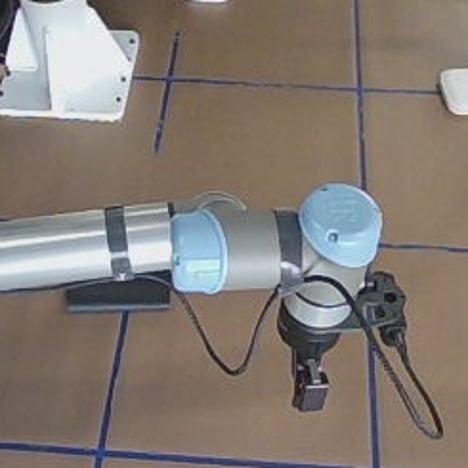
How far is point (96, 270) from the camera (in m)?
0.757
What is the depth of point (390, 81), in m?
1.478
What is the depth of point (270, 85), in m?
1.475
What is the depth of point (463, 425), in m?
1.046
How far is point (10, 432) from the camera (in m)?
1.041
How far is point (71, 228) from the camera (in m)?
0.745
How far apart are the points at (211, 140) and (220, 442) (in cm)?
61.2
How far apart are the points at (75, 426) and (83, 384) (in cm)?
6.7
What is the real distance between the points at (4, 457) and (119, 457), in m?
0.166
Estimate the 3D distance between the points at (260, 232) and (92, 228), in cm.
20.5
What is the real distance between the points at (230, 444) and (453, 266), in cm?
49.8
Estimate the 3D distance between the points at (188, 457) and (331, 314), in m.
0.416
